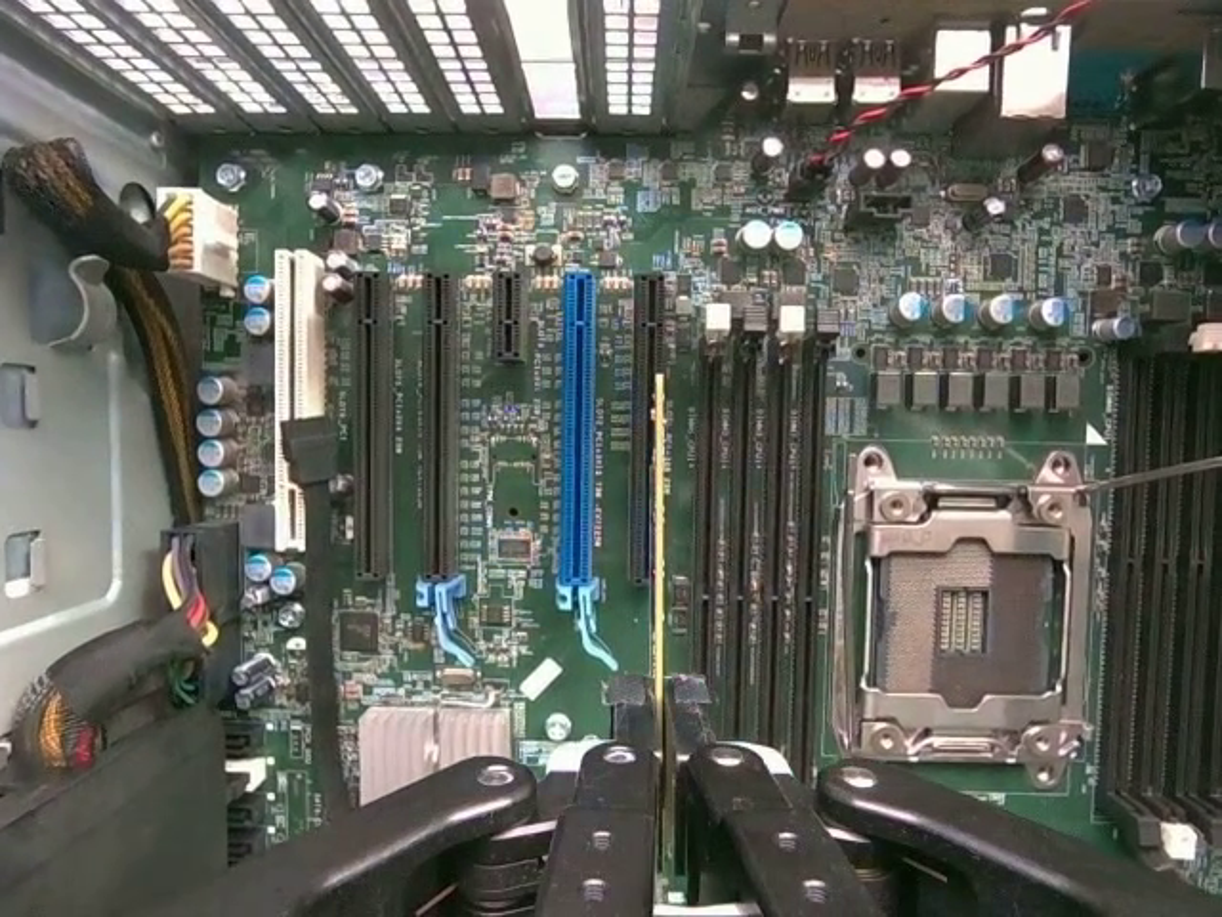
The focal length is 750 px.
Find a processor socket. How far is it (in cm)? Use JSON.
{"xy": [961, 616], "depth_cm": 22.5}
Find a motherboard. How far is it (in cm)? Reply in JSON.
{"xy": [871, 367], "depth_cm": 22.3}
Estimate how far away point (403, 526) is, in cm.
22.9
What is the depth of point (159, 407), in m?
0.22
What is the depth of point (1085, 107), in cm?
21.7
